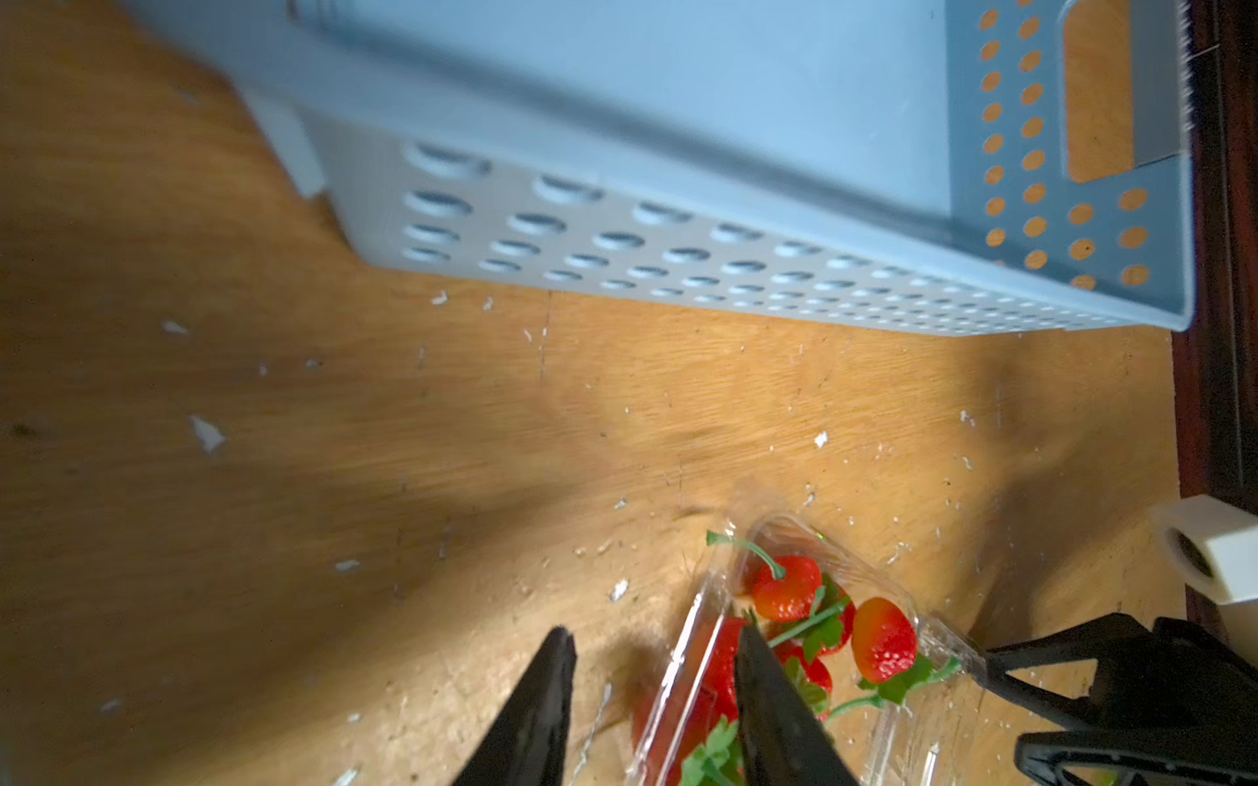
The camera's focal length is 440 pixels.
**what depth is the red strawberry near <884, 636> at
Report lengths in mm. No need to be exact.**
173 millimeters

**Edge to edge, how wide is the red strawberry near <884, 636> in mm? No need to be exact.**
25 millimeters

**Looking at this photo, what's the depth of the light blue basket near <766, 118> in mm? No need to be exact.**
167 millimeters

**How far is the red strawberry near <884, 636> away from the light blue basket near <766, 118> in mm? No need to be exact.**
193 millimeters

